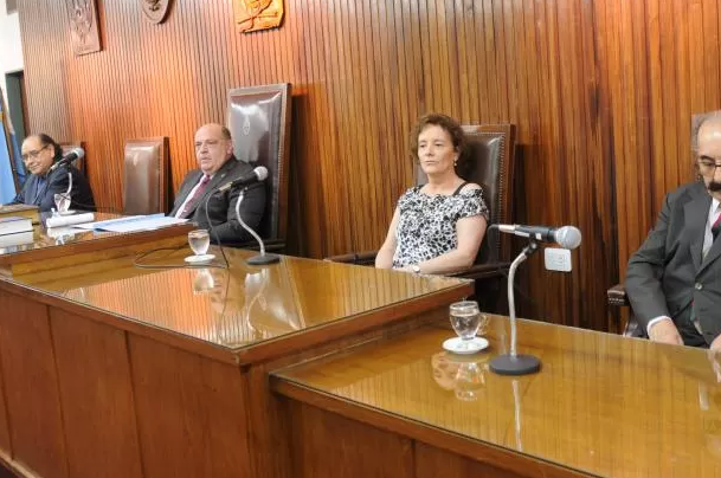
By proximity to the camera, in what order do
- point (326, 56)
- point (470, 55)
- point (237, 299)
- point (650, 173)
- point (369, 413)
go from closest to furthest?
point (369, 413) < point (237, 299) < point (650, 173) < point (470, 55) < point (326, 56)

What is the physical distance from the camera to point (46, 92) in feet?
22.2

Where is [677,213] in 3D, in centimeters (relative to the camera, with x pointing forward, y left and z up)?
(233, -89, 7)

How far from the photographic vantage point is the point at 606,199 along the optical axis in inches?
115

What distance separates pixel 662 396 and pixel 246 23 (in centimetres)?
351

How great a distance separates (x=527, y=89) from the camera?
3107mm

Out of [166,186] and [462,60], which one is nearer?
[462,60]

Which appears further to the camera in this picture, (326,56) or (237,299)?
(326,56)

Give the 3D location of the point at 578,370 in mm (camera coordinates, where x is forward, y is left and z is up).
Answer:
(1493, -386, -233)

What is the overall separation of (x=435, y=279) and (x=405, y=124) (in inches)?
66.4

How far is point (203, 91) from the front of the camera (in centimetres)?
488

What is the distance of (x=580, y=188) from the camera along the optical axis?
9.87ft

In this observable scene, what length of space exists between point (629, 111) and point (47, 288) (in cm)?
191

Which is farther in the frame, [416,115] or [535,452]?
[416,115]

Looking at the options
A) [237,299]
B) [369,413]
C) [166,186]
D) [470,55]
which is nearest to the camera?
[369,413]

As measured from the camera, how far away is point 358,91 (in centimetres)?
383

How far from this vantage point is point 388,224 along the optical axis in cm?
384

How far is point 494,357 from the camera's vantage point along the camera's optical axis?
1595 millimetres

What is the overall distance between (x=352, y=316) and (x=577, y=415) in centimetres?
59

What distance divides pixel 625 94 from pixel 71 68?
470cm

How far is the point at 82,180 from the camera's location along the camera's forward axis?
16.3 ft

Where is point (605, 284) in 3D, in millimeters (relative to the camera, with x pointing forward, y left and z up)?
(3017, -883, -164)

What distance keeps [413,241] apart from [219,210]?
1.28m
